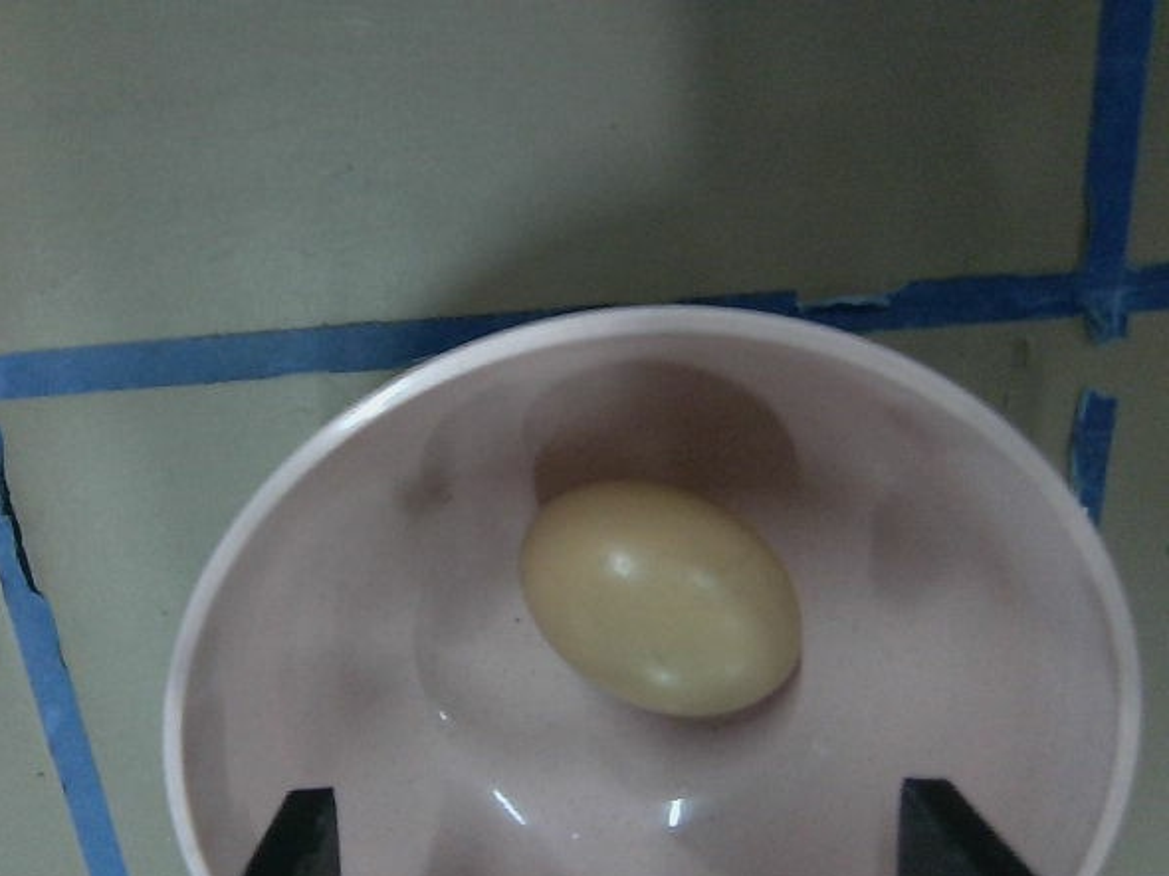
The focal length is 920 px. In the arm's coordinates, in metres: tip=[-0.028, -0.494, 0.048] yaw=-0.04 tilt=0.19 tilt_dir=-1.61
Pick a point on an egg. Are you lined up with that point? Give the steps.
Egg: at (660, 595)
Where the gripper would land: (596, 670)
Error right in the image: about 0.010 m
Error up in the image: about 0.032 m
Image right, in the arm's axes = (cos(yaw), sin(yaw)) = (cos(-0.04), sin(-0.04)) = (0.999, -0.040)
Image up, in the arm's axes = (-sin(yaw), cos(yaw)) = (0.040, 0.999)
Move = error right * image right + error up * image up = 0.010 * (0.999, -0.040) + 0.032 * (0.040, 0.999) = (0.011, 0.032) m
New position = tip + move = (-0.028, -0.494) + (0.011, 0.032) = (-0.017, -0.462) m
Distance to move = sqrt(0.011^2 + 0.032^2) = 0.034 m
Lined up (within 0.02 m)? 0.034 >= 0.02, so no
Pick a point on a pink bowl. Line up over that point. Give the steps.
Pink bowl: at (361, 653)
Where the gripper would land: (596, 670)
Error right in the image: about -0.050 m
Error up in the image: about 0.013 m
Image right, in the arm's axes = (cos(yaw), sin(yaw)) = (cos(-0.04), sin(-0.04)) = (0.999, -0.040)
Image up, in the arm's axes = (-sin(yaw), cos(yaw)) = (0.040, 0.999)
Move = error right * image right + error up * image up = -0.050 * (0.999, -0.040) + 0.013 * (0.040, 0.999) = (-0.049, 0.015) m
New position = tip + move = (-0.028, -0.494) + (-0.049, 0.015) = (-0.077, -0.479) m
Distance to move = sqrt((-0.049)^2 + 0.015^2) = 0.051 m
Lined up to begin with (within 0.02 m)? 0.051 >= 0.02, so no
